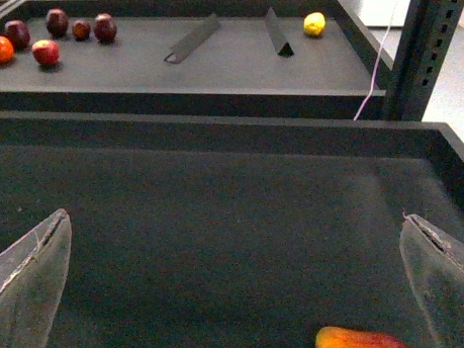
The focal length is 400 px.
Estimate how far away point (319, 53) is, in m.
1.19
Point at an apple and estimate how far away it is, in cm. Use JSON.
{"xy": [45, 49], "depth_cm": 112.5}
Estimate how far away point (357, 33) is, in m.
1.19
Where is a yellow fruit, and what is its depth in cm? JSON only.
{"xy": [315, 20], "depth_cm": 129.2}
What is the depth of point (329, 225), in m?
0.65
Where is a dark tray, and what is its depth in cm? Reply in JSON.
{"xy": [229, 236], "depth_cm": 62.8}
